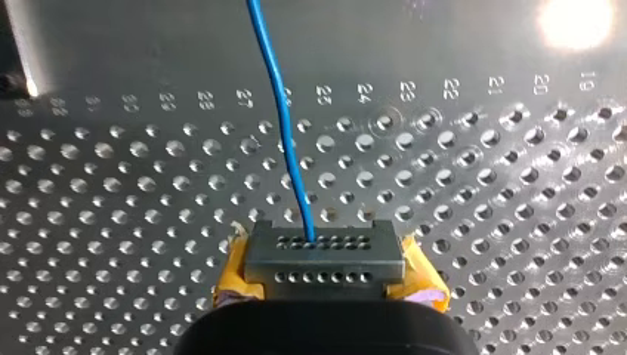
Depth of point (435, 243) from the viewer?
~24.4 cm
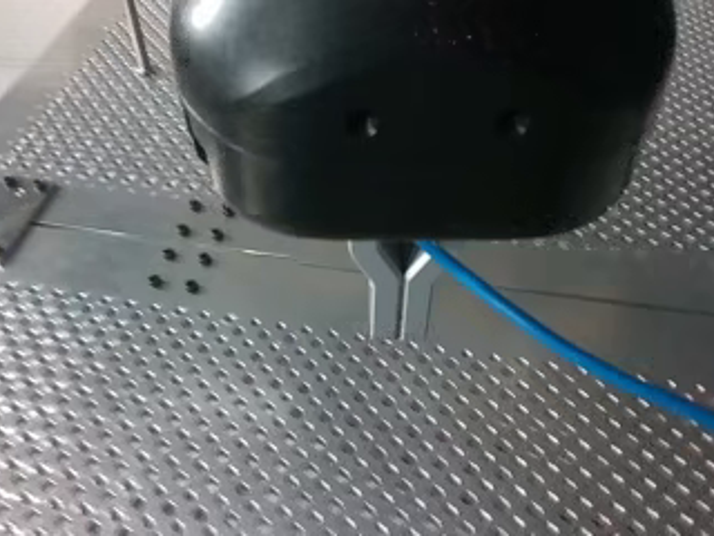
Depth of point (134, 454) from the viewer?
~43.6 cm
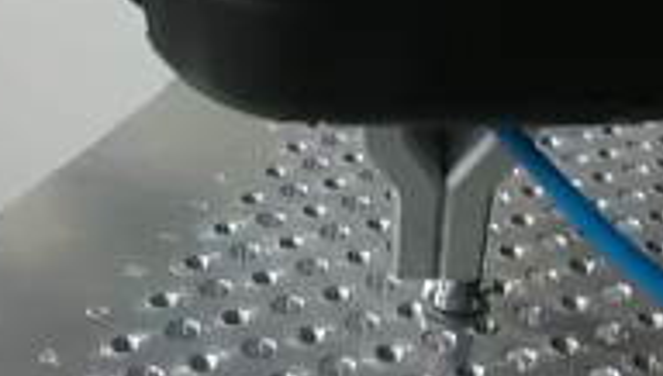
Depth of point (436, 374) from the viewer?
~24.6 cm
